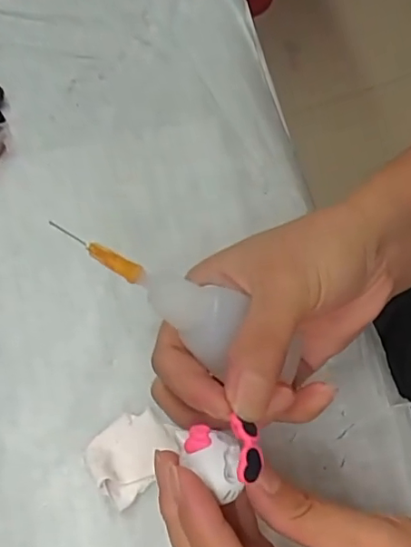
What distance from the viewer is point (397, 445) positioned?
24.6cm

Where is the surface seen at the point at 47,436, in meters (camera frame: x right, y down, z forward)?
(-0.075, 0.081, 0.265)

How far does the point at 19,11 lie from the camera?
14.84 inches

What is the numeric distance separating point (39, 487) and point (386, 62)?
1.610 m

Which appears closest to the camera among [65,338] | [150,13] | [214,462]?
[214,462]

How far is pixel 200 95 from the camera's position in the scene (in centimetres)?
33.8

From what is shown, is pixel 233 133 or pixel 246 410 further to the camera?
pixel 233 133

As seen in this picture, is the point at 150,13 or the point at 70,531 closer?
the point at 70,531

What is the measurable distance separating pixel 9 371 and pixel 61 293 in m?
0.047

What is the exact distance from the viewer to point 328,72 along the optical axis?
1.488 meters

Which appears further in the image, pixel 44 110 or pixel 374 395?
pixel 44 110

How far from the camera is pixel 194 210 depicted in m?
0.310

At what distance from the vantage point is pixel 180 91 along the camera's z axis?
1.120 feet

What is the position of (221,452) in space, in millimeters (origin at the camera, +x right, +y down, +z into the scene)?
(5, 57, 167)

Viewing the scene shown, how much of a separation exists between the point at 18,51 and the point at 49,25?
0.94 inches

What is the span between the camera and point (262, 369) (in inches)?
6.97

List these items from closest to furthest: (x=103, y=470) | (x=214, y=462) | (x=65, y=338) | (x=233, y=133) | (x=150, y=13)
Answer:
1. (x=214, y=462)
2. (x=103, y=470)
3. (x=65, y=338)
4. (x=233, y=133)
5. (x=150, y=13)

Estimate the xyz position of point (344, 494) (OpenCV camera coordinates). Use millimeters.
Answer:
(65, 105, 238)

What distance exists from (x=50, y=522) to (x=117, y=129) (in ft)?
0.690

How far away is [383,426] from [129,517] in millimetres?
128

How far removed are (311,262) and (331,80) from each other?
141.3cm

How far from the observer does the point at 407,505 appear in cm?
23.3

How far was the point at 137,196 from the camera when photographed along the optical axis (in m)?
0.315
